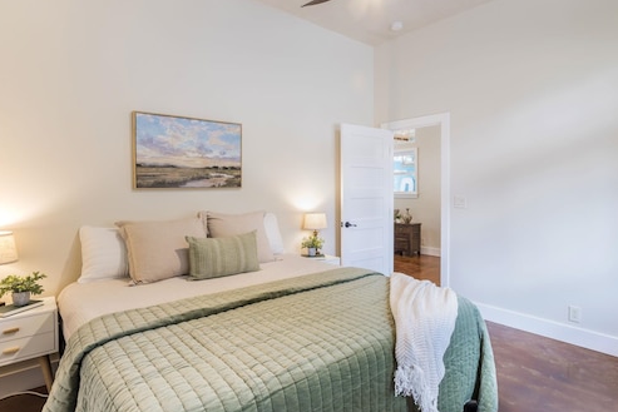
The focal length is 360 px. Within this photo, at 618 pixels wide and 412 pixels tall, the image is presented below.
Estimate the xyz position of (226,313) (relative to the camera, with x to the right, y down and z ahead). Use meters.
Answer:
(-0.39, 0.52, 1.80)

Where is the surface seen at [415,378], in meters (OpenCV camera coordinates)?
(0.45, 0.72, 1.49)

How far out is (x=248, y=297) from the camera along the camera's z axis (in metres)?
1.96

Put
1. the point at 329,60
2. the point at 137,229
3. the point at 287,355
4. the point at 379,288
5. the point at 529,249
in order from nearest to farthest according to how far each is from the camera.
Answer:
the point at 287,355 → the point at 379,288 → the point at 137,229 → the point at 529,249 → the point at 329,60

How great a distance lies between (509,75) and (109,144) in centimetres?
341

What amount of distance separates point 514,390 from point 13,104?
369 centimetres

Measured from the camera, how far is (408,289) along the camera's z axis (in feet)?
6.48

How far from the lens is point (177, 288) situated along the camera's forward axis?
2.29m

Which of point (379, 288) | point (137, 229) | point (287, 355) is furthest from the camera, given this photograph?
point (137, 229)

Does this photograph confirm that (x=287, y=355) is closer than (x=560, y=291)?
Yes

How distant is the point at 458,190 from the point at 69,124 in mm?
3351

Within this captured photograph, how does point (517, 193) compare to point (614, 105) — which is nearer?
point (614, 105)

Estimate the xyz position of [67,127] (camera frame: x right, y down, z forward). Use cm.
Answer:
(-166, -55, 265)

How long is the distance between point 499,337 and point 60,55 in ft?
13.1

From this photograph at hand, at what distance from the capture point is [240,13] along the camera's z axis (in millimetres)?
3357

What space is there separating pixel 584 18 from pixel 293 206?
303 centimetres

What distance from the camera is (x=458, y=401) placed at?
1.78 meters

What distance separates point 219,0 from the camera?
10.6 feet

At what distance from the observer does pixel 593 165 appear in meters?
2.60

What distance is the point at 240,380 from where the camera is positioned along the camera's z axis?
1.19 m

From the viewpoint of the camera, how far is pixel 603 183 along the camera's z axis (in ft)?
8.39

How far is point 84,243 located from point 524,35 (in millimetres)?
3887

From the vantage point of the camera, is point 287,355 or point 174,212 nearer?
point 287,355
